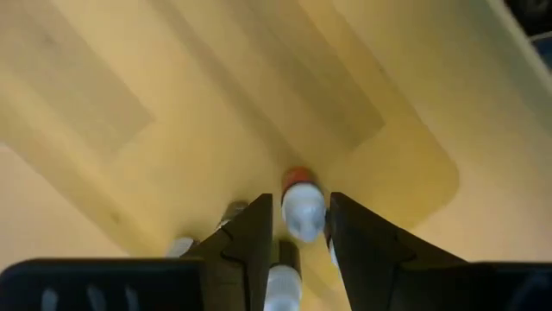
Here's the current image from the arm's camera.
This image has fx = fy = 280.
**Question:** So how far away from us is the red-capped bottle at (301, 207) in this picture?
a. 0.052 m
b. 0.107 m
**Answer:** b.

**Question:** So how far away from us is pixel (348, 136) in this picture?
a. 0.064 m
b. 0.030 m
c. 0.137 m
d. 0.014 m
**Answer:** c.

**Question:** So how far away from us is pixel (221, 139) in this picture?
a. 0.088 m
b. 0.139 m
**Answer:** b.

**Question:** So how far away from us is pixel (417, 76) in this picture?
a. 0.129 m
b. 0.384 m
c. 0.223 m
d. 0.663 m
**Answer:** a.

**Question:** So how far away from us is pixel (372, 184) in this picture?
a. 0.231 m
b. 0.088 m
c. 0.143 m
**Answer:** c.

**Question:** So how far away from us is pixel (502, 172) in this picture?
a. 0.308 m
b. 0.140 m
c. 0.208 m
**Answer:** b.

